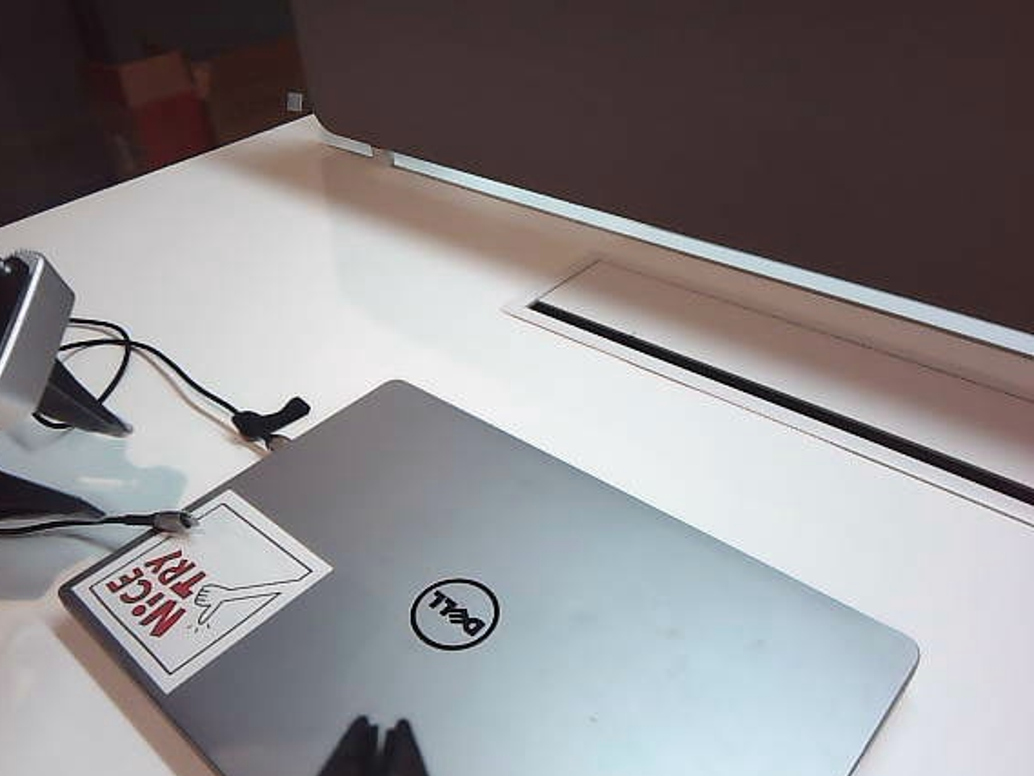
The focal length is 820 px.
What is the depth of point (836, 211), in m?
0.553
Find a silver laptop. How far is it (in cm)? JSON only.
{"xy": [616, 686], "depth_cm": 33.7}
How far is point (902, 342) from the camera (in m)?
0.549
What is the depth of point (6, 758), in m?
0.352
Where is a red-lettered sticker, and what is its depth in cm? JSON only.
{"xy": [191, 591], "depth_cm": 39.3}
